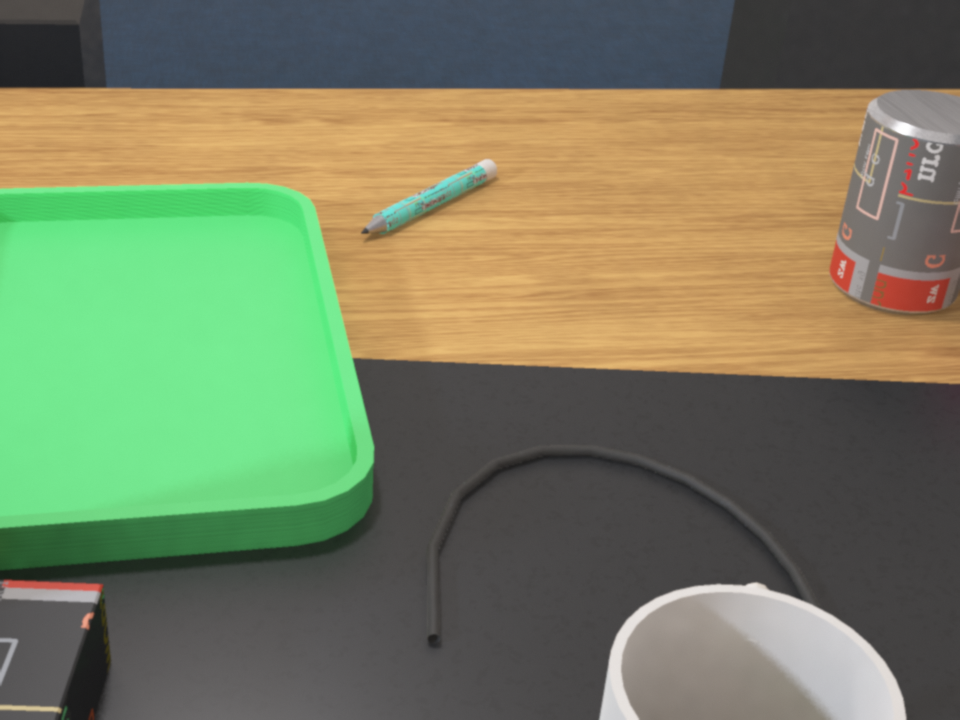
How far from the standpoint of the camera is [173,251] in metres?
0.743

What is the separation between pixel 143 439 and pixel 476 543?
160 millimetres

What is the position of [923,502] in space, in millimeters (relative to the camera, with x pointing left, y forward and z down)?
(-201, 595, 65)

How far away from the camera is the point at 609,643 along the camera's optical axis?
1.654 feet

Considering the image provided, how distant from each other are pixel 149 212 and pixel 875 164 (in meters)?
0.415

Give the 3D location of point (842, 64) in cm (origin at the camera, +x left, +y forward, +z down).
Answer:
(-70.2, 254.5, -57.2)

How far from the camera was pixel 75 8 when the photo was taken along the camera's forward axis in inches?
63.51

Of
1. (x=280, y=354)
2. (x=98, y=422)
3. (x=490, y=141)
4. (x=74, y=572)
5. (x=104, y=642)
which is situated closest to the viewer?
(x=104, y=642)

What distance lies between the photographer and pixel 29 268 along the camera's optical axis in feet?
2.345

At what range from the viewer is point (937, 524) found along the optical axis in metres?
0.582

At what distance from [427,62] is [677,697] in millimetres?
2906

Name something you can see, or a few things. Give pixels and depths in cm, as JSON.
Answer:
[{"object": "marker", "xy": [431, 198], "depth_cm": 81.3}]

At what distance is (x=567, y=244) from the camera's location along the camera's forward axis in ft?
2.610

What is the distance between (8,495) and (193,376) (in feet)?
0.377

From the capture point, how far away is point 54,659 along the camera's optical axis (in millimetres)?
426

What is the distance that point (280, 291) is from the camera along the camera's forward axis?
71.3cm

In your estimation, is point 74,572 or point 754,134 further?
point 754,134

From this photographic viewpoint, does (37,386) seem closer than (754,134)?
Yes
